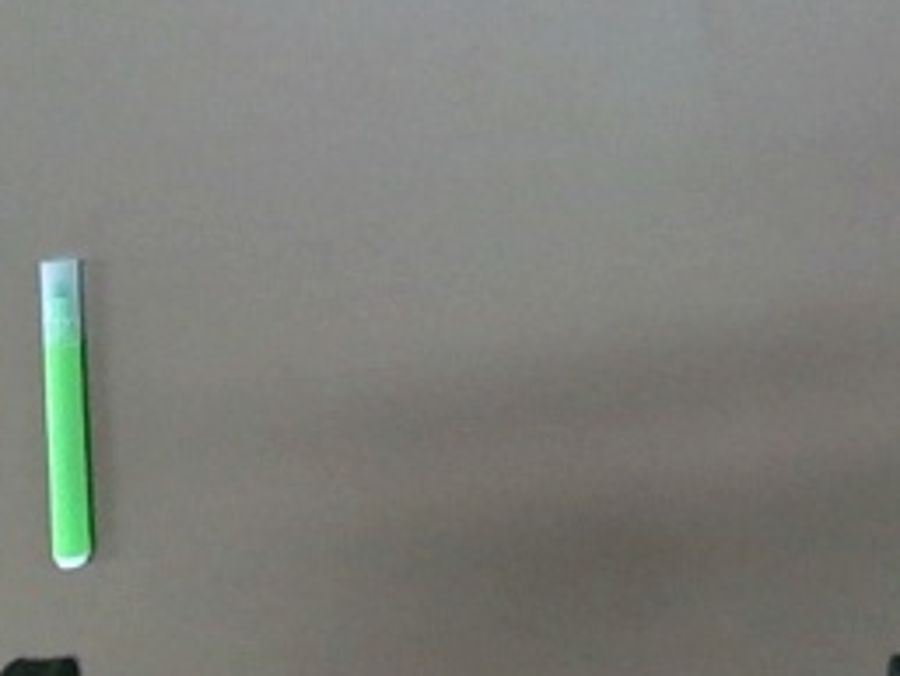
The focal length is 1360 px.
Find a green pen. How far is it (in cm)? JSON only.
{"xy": [71, 418], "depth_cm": 57.0}
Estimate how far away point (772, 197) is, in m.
0.55
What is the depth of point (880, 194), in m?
0.55
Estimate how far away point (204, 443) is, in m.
0.57
